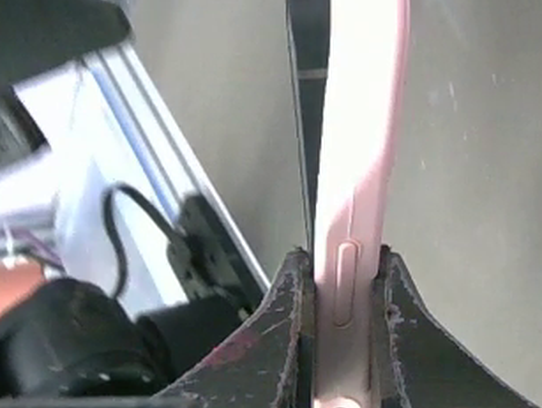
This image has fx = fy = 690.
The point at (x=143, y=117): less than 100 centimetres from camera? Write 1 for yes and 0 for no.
1

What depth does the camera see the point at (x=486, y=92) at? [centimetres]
26.4 centimetres

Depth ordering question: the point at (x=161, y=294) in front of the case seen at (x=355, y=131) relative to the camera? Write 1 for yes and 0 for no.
0

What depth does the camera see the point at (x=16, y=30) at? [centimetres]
21.7 centimetres

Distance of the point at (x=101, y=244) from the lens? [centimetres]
66.0 centimetres

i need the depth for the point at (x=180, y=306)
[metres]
0.426 metres

